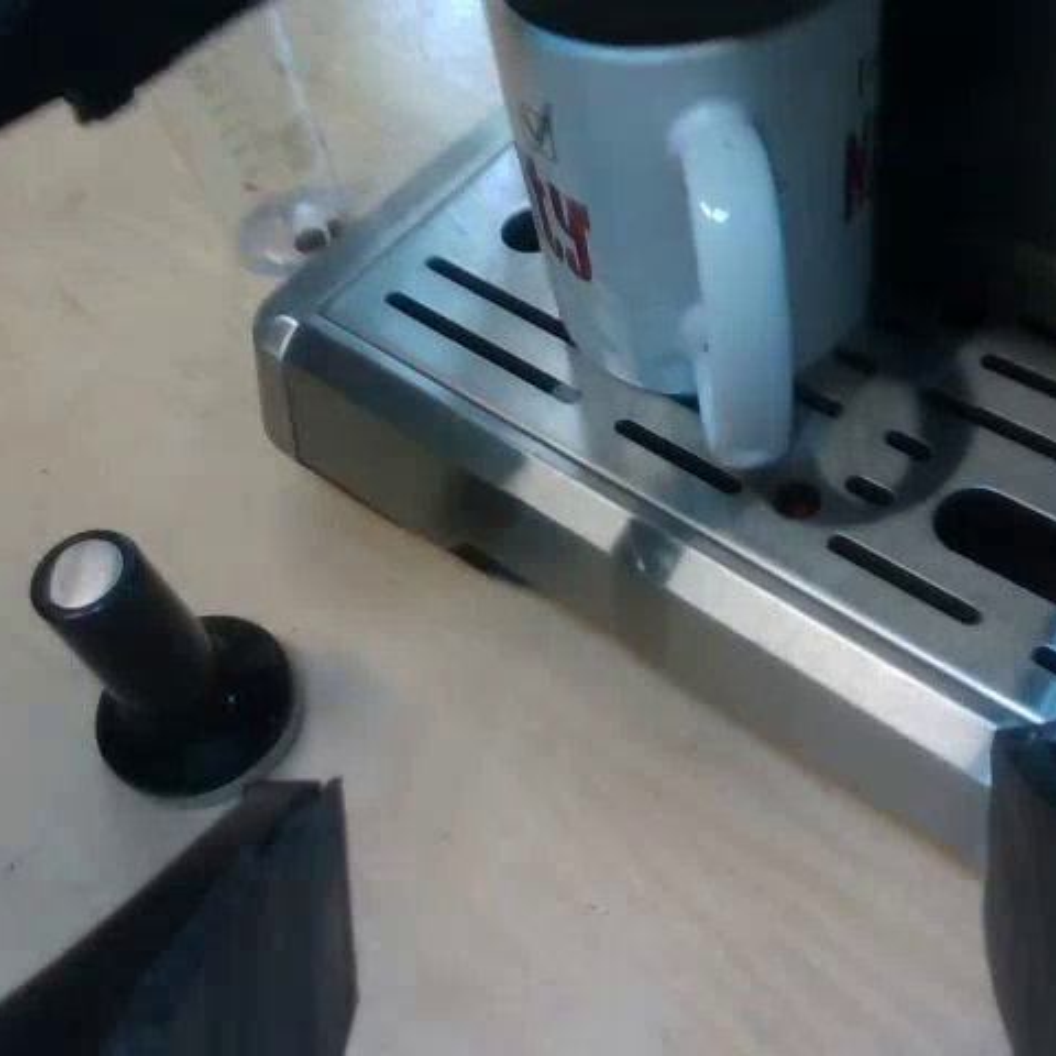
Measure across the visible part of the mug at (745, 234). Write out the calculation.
Actual size: about 7.5 cm
Edges: (537, 234), (870, 234)
Apparent size = 870 - 537 = 333 px
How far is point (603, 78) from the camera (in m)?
0.250
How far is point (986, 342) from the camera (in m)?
0.317
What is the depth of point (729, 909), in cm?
30.1
